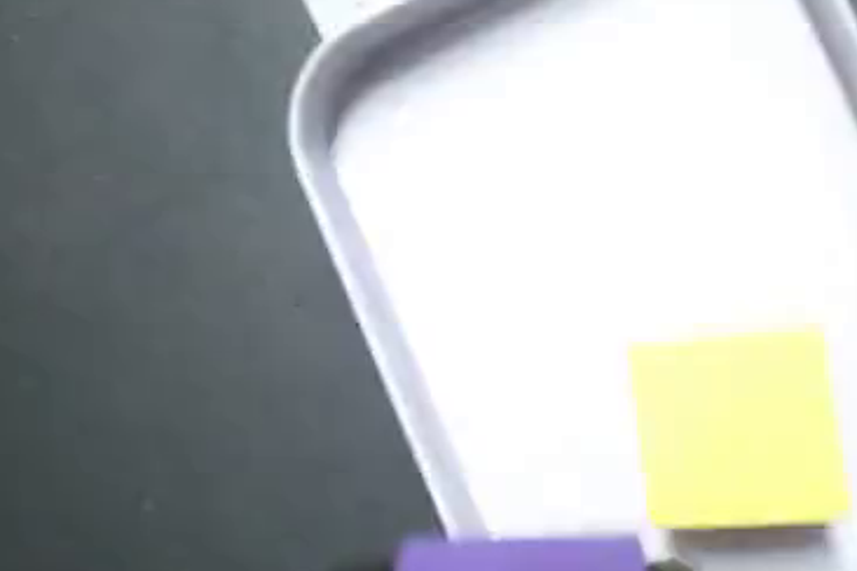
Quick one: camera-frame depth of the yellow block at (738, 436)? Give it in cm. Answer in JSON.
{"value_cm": 17.0}

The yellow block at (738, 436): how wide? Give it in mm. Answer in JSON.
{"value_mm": 39}

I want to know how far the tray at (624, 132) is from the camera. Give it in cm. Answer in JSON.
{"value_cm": 21.4}

